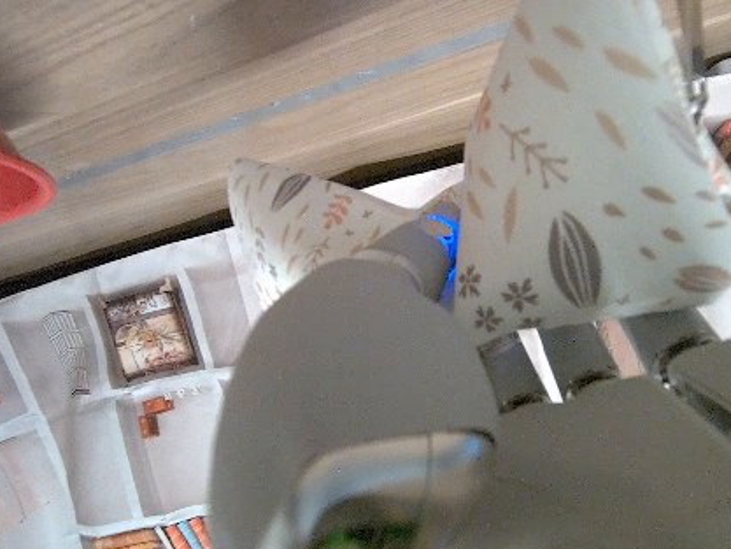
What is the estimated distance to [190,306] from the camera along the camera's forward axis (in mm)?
626

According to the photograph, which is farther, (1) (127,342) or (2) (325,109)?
(1) (127,342)

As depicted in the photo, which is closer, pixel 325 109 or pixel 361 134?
pixel 325 109

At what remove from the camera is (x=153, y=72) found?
9.77 inches

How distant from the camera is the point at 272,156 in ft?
1.358

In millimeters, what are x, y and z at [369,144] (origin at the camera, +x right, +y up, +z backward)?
(8, 125, -429)

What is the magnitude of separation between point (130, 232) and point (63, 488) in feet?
1.471

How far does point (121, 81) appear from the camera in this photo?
0.252m

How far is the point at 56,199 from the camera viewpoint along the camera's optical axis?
0.424 m

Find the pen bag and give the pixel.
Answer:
(602, 165)

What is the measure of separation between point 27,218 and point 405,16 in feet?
1.422

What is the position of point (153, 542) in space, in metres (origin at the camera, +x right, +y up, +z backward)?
(-0.339, -0.404, -0.669)

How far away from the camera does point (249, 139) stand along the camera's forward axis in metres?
0.361

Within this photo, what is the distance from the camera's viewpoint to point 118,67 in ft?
0.783

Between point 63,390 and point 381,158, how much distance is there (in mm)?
638

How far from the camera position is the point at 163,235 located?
2.060ft

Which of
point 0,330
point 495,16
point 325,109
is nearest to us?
point 495,16

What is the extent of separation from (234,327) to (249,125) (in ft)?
1.086
